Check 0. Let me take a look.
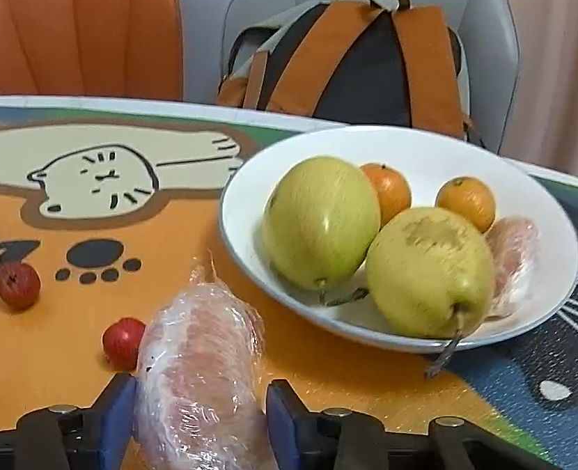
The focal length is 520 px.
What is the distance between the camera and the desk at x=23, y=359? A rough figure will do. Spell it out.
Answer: nine inches
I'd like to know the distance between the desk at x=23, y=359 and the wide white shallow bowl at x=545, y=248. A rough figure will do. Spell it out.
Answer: twelve inches
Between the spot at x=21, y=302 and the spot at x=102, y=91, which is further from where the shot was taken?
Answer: the spot at x=102, y=91
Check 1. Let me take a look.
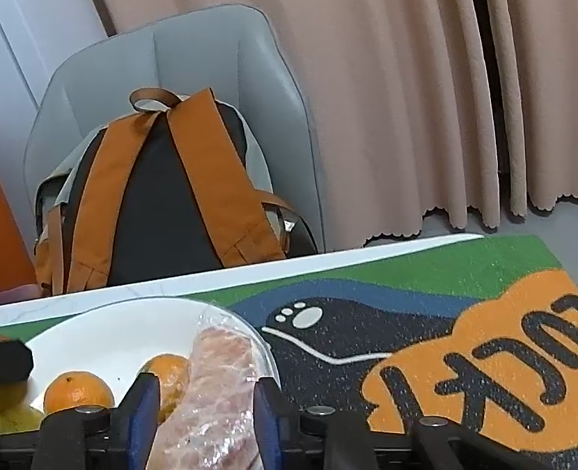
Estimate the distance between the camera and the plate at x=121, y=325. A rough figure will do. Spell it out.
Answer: twelve inches
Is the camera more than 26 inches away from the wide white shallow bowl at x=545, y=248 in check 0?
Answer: no
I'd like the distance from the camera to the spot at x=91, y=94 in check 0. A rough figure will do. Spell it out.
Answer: forty-one inches
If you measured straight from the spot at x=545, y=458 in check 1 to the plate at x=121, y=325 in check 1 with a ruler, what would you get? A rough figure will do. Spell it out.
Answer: ten inches
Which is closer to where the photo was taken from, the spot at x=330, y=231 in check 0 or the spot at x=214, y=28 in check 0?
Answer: the spot at x=330, y=231 in check 0
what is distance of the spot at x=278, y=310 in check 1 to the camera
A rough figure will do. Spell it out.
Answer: fourteen inches
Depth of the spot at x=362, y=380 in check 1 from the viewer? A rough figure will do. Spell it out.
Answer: eleven inches
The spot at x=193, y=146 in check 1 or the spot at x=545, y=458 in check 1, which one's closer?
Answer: the spot at x=545, y=458 in check 1
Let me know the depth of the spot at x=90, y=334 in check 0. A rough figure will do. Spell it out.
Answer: ten inches
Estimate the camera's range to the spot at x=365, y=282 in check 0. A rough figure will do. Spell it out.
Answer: ten inches
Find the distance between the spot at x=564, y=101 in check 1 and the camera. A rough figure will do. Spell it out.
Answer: fifty-three inches
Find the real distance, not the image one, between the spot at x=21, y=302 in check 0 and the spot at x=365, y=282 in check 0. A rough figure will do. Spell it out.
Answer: seven inches
